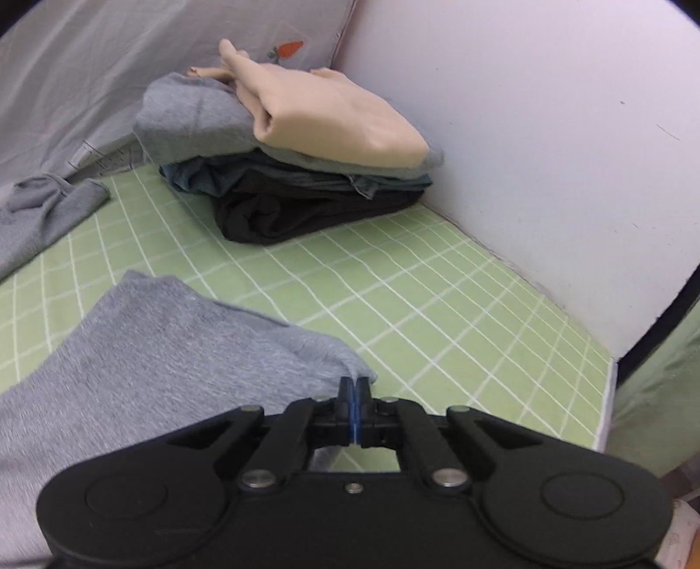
farther of the spot at x=496, y=390 and the spot at x=373, y=50:
the spot at x=373, y=50
farther of the spot at x=176, y=118 and the spot at x=426, y=344:
the spot at x=426, y=344
farther of the spot at x=402, y=555 and the spot at x=193, y=282:
the spot at x=193, y=282
depth of the spot at x=495, y=405:
25 cm
